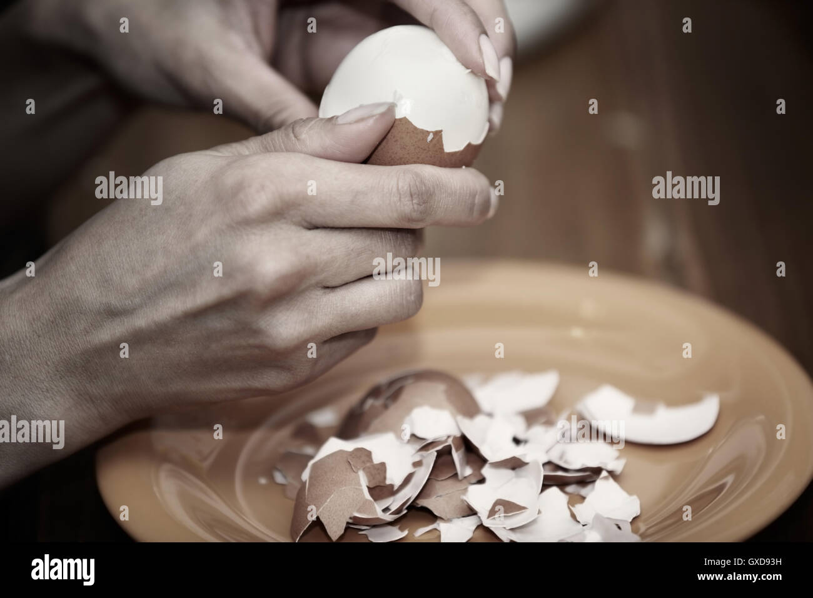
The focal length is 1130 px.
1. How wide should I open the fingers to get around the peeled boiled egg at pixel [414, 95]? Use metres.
~0.044 m
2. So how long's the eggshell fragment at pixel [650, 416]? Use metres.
~0.041 m
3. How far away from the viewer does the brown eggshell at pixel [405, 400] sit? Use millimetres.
~335 mm
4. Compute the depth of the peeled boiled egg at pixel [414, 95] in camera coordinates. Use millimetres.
~310 mm
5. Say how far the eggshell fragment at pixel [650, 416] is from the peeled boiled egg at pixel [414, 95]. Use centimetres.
~11.8 cm
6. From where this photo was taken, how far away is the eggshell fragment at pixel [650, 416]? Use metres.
~0.338 m
